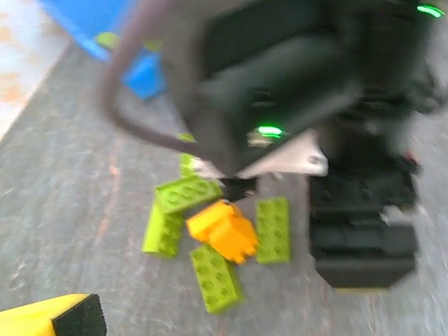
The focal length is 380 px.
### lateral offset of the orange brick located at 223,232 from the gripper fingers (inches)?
It comes to 2.3 in to the left.

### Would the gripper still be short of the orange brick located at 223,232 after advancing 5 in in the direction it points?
Yep.

